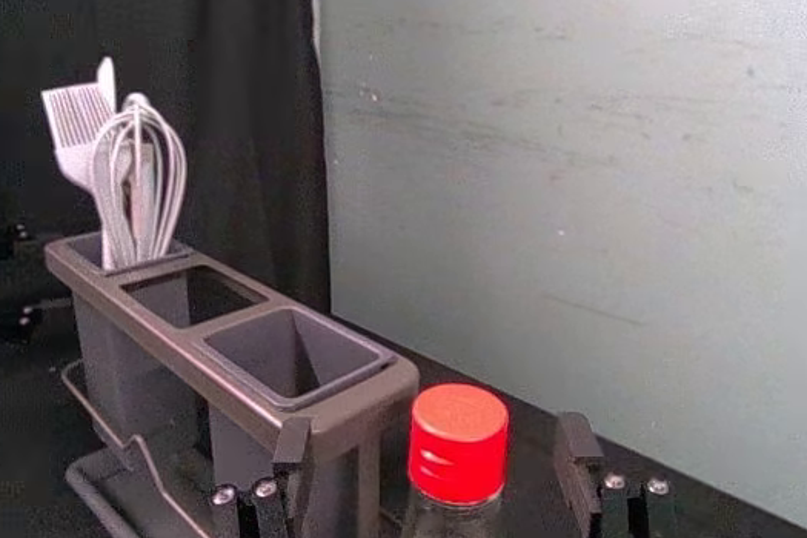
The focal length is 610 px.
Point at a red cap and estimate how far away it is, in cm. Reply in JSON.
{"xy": [460, 421], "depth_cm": 17.7}
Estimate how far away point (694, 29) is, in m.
0.605
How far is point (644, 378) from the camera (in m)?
0.721
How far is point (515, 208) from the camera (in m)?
0.788
